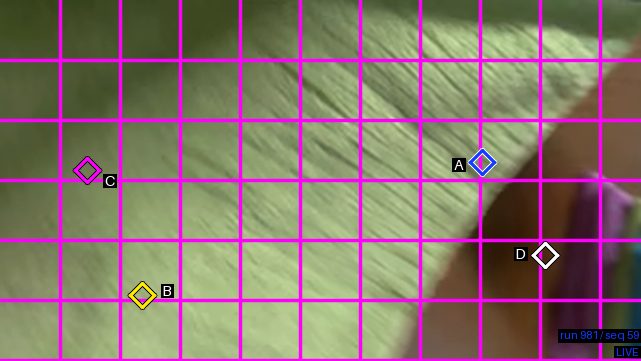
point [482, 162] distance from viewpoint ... 342 millimeters
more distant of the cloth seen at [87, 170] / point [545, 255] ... point [545, 255]
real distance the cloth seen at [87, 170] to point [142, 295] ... 45 millimeters
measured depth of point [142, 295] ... 211 millimeters
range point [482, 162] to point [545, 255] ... 161 millimeters
